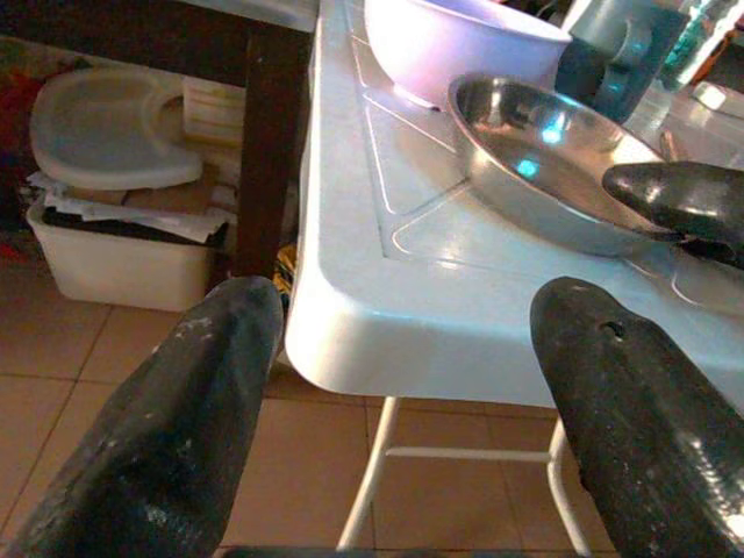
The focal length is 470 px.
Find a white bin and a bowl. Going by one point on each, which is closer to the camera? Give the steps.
White bin: at (97, 267), depth ~ 87.7 cm
Bowl: at (427, 43), depth ~ 28.0 cm
Comparison: 28.0 < 87.7
Closer: bowl
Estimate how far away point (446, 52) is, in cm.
27.8
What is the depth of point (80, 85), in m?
0.950
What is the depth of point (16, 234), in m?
1.001
